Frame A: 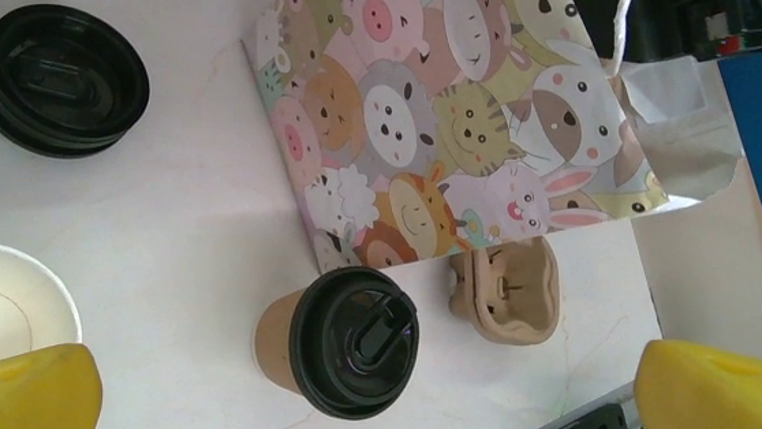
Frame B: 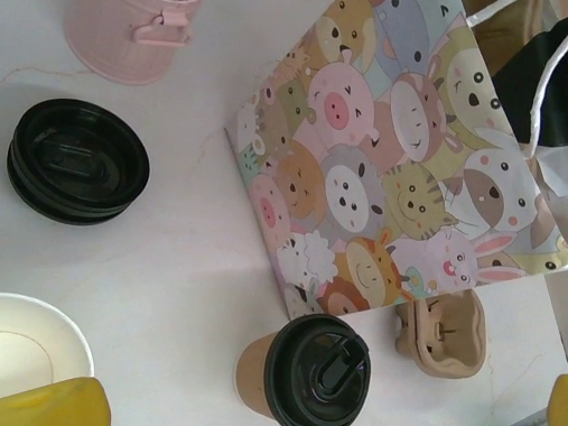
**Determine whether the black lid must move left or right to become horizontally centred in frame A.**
Right

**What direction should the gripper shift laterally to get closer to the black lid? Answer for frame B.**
Left

